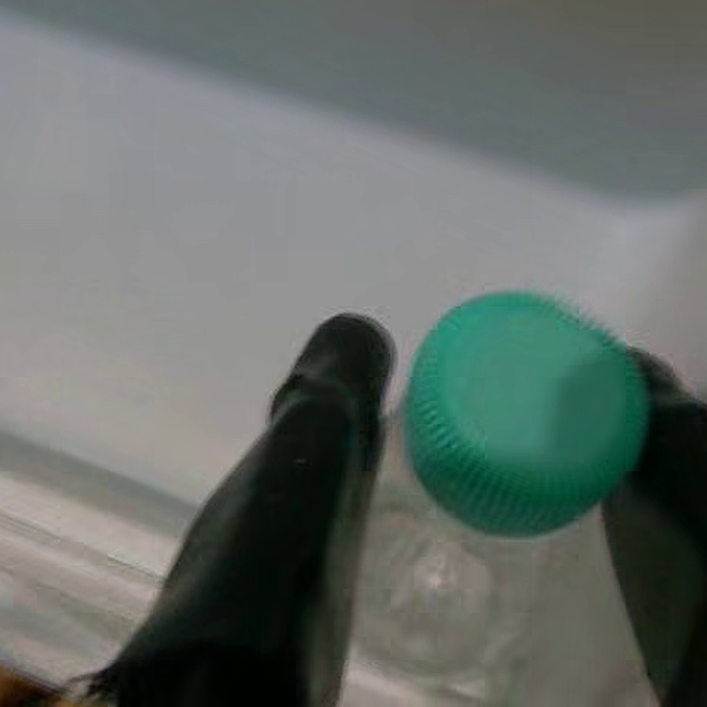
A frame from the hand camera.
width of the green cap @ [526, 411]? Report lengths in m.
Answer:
0.031 m
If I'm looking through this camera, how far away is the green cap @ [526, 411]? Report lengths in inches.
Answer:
3.0 in
